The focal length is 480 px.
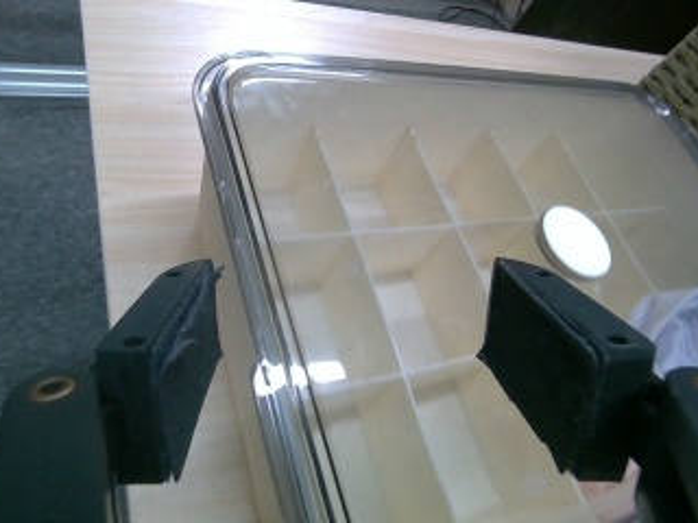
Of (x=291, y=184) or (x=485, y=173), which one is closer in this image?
(x=291, y=184)

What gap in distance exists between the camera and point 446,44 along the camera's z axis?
41.5 cm

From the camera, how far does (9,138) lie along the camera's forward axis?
0.883 m

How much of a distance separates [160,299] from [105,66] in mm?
243

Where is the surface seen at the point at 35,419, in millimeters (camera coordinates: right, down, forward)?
(-40, 20, 57)

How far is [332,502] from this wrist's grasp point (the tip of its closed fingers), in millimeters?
55

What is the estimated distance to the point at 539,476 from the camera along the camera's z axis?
0.684ft

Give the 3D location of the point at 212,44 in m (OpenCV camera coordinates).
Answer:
(-0.090, -0.143, 0.304)

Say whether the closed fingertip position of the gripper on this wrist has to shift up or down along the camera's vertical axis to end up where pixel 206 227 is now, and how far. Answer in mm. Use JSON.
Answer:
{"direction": "up", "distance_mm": 23}

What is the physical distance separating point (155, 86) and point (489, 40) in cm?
31.7

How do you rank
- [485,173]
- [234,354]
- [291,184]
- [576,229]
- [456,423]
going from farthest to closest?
[485,173] > [291,184] > [456,423] > [576,229] > [234,354]

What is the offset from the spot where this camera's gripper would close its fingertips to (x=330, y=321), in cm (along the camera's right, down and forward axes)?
(-0.9, 2.2, 12.0)

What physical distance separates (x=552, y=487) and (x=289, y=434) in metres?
0.137

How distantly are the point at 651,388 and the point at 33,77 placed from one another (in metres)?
1.202

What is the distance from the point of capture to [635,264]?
0.910ft

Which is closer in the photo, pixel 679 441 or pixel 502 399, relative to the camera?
pixel 679 441

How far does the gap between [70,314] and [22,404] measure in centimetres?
85.1

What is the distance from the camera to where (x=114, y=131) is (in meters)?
0.244

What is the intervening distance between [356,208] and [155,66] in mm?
149

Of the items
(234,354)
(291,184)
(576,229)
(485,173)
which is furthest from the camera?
(485,173)

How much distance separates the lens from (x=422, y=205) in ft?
0.834

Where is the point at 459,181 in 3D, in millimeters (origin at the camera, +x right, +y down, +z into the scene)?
(70, -51, 311)

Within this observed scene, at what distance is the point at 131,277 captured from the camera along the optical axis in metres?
0.211

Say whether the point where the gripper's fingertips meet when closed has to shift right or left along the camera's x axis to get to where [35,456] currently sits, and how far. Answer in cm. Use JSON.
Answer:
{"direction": "left", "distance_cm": 3.6}

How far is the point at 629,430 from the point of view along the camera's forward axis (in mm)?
74

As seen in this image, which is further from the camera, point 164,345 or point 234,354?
point 234,354

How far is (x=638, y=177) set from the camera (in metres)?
0.328
